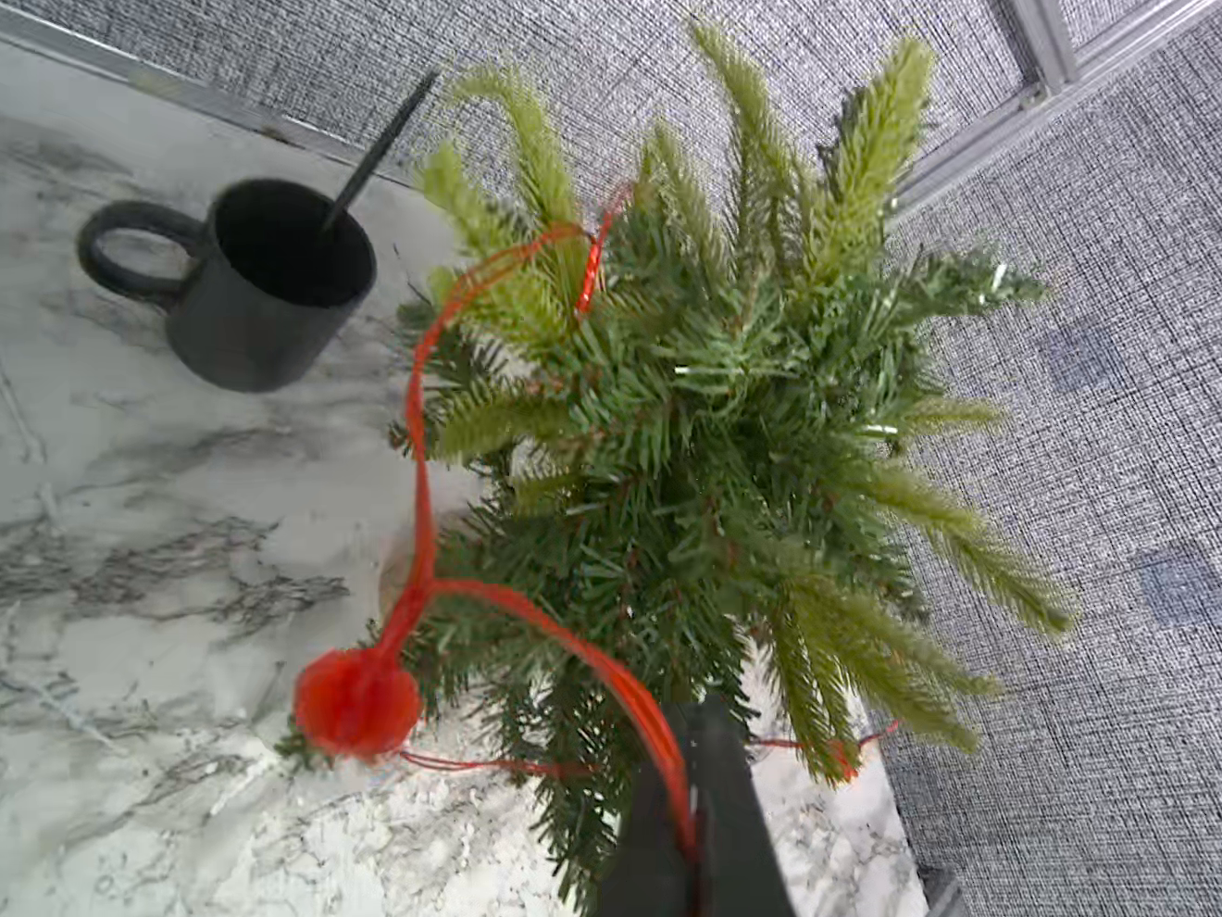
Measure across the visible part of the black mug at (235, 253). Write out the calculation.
Real size ~ 10.4 cm
Opposite edges: (166, 329), (299, 184)
Size in the image = sqrt((299 - 166)**2 + (329 - 184)**2) = 197 px
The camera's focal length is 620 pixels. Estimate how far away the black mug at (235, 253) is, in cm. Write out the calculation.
Distance from the camera = focal length * real size / size in the image = 620 * 10.4 / 197 = 32.7 cm
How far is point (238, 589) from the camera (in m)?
0.331
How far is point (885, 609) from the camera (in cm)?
28.0
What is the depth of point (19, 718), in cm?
25.9
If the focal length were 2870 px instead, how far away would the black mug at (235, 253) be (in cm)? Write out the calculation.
Distance from the camera = focal length * real size / size in the image = 2870 * 10.4 / 197 = 151.5 cm
